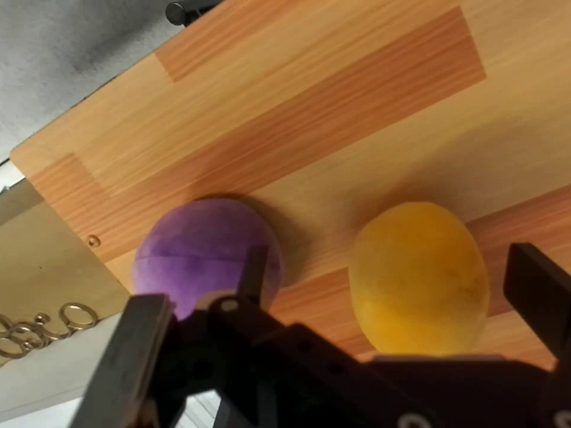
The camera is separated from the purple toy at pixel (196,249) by 18.4 centimeters.
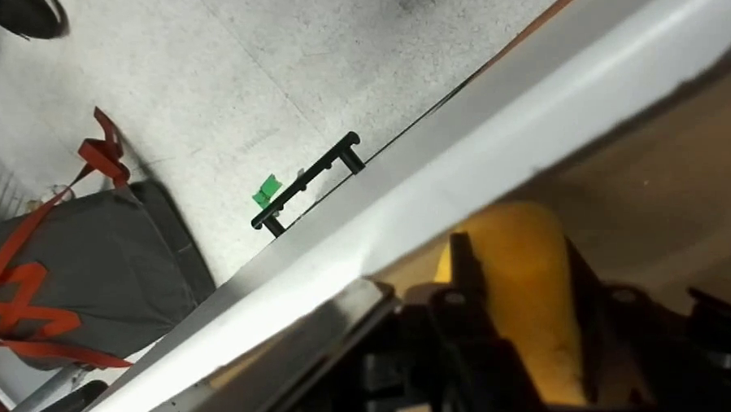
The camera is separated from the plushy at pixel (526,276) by 13.9 centimeters.
